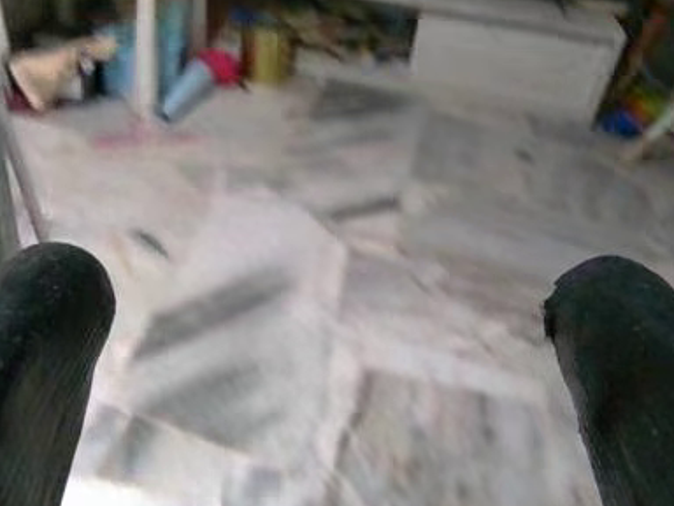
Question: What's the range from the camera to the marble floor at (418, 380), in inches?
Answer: 48.1

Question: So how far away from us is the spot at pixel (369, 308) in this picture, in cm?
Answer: 135.8

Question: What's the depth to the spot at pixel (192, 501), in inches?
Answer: 37.7

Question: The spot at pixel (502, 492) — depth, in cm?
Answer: 106.3

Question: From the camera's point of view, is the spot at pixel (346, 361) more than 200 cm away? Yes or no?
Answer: No

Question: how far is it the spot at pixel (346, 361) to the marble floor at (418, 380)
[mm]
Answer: 125

